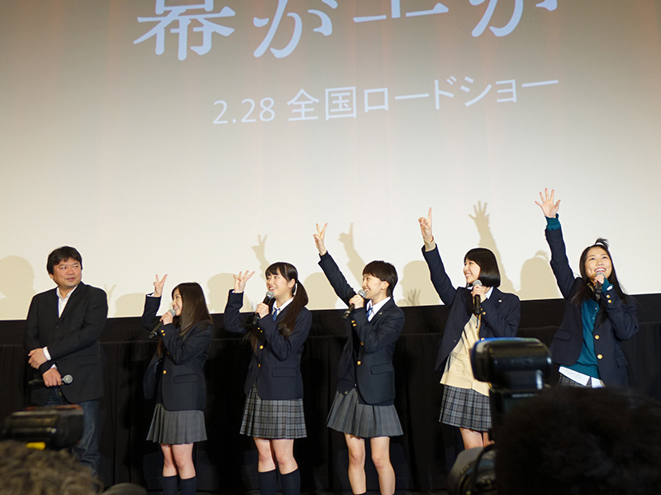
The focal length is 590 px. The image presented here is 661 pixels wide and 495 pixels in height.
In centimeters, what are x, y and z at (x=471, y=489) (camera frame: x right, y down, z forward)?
(18, 31, 77)

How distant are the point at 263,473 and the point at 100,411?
4.04ft

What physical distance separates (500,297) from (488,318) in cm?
17

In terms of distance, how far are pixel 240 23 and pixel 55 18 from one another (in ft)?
4.21

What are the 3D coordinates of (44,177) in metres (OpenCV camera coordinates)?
(-1.85, -0.45, 3.84)

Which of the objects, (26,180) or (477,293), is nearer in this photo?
(477,293)

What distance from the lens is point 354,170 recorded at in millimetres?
3645

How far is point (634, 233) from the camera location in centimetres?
337

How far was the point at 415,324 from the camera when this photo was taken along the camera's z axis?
11.6 feet

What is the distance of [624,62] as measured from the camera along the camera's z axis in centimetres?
351

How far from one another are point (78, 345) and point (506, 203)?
8.19 feet

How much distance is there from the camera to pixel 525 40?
357 centimetres

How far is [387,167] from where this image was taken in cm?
362

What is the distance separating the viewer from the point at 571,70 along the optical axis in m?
3.54

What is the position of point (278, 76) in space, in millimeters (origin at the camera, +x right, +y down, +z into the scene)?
(-333, -1086, 3762)

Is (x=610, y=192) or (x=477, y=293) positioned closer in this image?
(x=477, y=293)

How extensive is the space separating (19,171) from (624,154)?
3.76 meters

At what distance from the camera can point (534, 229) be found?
3.47 meters

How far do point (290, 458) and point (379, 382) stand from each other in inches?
23.6

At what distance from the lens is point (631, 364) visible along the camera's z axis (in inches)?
129

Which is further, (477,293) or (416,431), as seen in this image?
(416,431)
